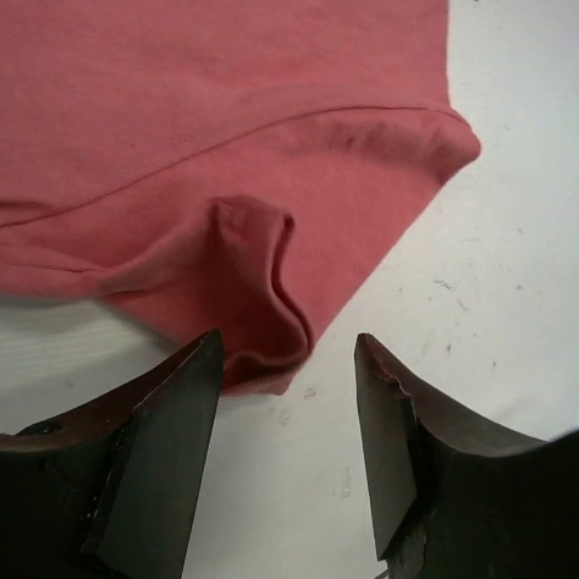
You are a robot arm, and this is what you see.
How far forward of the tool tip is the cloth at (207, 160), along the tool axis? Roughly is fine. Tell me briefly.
Something like 58 mm.

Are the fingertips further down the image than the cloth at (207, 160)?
Yes.

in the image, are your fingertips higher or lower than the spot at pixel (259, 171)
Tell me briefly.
The fingertips are lower in the image.

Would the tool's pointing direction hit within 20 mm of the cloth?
no

